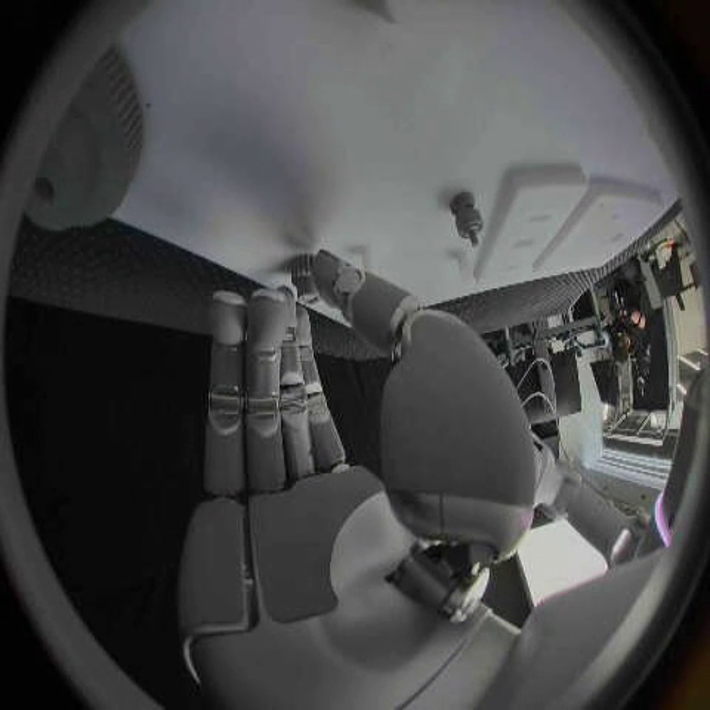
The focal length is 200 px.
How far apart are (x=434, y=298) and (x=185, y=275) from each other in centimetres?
23.9

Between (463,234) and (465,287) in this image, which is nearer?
(463,234)

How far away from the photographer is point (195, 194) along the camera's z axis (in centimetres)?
5.8

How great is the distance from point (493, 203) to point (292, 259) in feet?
0.40

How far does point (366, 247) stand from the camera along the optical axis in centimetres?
11.8

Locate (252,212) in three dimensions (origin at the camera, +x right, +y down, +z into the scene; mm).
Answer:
(-45, -53, 77)

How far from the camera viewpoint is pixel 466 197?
0.258ft

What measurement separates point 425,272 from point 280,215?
12.1cm

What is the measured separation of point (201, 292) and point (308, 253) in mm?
94

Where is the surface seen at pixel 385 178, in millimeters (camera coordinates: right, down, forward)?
(16, -60, 72)

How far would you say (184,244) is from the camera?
0.08 meters

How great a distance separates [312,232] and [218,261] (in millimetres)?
61

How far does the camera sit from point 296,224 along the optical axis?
9.1 cm

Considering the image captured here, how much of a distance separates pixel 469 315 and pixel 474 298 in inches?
3.73

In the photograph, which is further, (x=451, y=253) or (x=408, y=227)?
(x=451, y=253)

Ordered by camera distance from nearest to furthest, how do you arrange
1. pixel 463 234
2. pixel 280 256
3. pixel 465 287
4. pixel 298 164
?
pixel 298 164, pixel 463 234, pixel 280 256, pixel 465 287

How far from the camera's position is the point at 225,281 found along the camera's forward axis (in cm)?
12.7

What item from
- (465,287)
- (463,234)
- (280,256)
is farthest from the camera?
(465,287)

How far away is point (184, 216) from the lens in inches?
2.53

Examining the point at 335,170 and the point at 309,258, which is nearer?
the point at 335,170

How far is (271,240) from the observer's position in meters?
0.10

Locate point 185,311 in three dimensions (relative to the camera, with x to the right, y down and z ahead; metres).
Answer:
(-0.154, -0.033, 0.149)

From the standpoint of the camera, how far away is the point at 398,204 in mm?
87
